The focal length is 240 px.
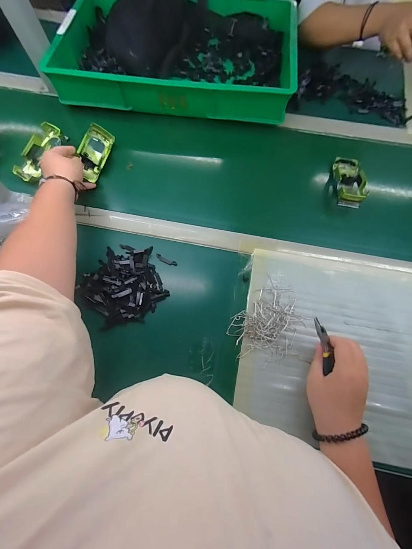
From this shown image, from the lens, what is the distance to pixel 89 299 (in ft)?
1.382

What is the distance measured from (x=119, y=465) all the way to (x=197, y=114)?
65.4 centimetres

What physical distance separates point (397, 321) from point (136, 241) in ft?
1.600

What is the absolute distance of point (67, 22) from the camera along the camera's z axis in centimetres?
58.8

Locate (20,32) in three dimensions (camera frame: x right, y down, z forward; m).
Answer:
(-0.381, -0.498, 0.499)

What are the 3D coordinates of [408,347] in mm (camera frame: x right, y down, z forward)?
(340, 123, 406)

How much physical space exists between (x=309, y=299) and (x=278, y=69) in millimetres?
594

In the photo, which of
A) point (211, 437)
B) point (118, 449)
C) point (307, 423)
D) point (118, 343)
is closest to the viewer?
point (118, 449)

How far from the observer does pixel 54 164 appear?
0.415 meters

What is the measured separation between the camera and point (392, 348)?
0.404 m

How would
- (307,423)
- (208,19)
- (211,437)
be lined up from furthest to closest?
1. (208,19)
2. (307,423)
3. (211,437)

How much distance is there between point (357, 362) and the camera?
342mm

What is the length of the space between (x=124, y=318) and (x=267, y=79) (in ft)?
2.181

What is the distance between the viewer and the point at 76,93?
56.8 centimetres

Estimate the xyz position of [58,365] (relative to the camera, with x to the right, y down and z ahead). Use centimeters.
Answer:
(-14.5, 9.0, 23.8)

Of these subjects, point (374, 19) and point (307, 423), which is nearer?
point (307, 423)

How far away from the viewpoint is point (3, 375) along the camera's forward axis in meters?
0.198

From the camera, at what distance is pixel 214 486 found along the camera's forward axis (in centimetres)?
19.1

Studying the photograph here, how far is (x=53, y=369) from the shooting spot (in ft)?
0.760

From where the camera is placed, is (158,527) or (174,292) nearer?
(158,527)

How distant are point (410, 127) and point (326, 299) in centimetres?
50.3

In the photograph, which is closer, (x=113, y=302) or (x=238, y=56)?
(x=113, y=302)

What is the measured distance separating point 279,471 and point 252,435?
0.122ft
